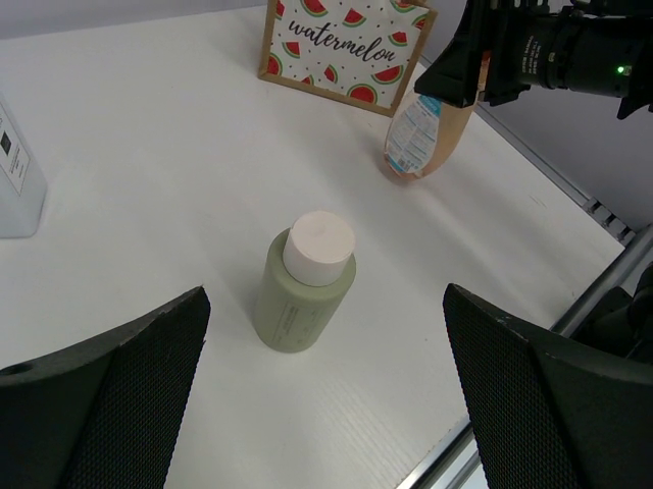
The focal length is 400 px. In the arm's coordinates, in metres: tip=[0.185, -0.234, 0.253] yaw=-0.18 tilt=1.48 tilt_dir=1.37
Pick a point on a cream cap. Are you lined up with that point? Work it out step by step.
Cream cap: pixel (319, 245)
Where the gripper would land if lowered vertically: (263, 418)
Gap right in the picture ≈ 0.014 m
Gap up in the picture ≈ 0.075 m
Picture right, in the arm's axes = (cos(yaw), sin(yaw)) = (cos(-0.18), sin(-0.18)) = (0.984, -0.179)
Picture up, in the arm's axes = (-sin(yaw), cos(yaw)) = (0.179, 0.984)
Move = gap right * picture right + gap up * picture up = 0.014 * (0.984, -0.179) + 0.075 * (0.179, 0.984) = (0.027, 0.071) m
New position = tip + move = (0.185, -0.234) + (0.027, 0.071) = (0.212, -0.163) m
Length of the move = sqrt(0.027^2 + 0.071^2) = 0.076 m
Lined up (within 0.02 m)? 0.076 >= 0.02, so no
